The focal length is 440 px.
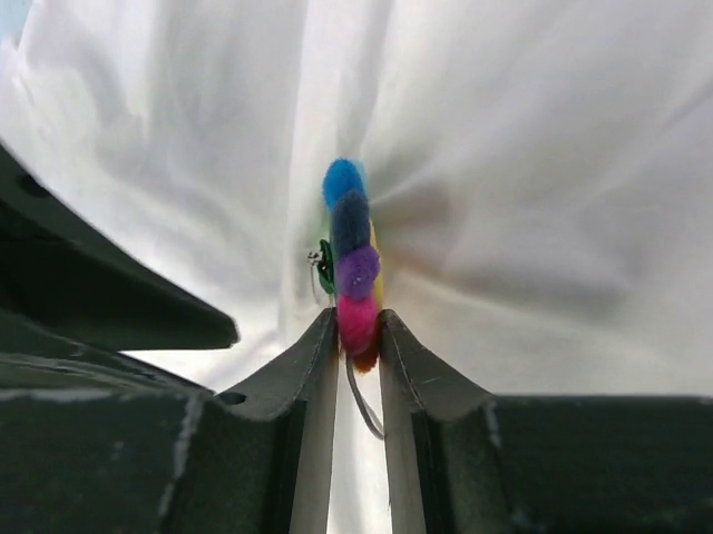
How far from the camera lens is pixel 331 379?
114 mm

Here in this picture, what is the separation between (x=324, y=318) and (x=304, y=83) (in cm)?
11.2

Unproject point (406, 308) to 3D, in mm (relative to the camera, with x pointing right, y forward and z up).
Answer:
(17, 171, -15)

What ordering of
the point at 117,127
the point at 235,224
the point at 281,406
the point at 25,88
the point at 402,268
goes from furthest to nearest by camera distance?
the point at 25,88
the point at 117,127
the point at 235,224
the point at 402,268
the point at 281,406

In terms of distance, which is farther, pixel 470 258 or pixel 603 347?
pixel 470 258

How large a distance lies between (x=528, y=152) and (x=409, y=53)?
0.06 metres

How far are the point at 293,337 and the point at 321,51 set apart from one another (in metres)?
0.13

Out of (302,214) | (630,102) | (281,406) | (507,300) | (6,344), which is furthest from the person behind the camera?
(302,214)

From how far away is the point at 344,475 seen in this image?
0.20 meters

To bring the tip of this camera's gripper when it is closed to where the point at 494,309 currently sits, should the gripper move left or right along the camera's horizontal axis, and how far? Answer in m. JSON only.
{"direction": "right", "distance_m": 0.048}

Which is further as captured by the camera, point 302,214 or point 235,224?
point 235,224

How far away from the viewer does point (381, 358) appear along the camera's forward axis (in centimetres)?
12.9

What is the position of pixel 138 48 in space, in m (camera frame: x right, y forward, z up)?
(-0.128, 0.247, 0.127)

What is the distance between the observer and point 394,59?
165mm

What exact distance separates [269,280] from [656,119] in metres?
0.16

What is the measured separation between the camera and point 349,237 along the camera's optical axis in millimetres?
131

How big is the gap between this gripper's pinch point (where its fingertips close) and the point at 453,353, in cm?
4.1

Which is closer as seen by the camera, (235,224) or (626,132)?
(626,132)

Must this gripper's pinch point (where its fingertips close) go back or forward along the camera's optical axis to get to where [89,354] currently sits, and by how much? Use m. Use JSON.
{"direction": "back", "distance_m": 0.034}

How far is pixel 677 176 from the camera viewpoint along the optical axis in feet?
0.40

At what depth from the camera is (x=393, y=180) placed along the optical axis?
169 mm

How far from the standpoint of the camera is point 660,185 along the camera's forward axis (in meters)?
0.12

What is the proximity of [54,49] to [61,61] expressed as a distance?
11mm

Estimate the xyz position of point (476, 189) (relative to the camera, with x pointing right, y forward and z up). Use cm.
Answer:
(4.0, 15.2, 2.8)

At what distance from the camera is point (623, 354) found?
0.13 meters

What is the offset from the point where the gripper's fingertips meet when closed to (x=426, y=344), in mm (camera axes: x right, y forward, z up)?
(26, 21, -12)

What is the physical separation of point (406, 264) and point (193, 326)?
0.268 ft
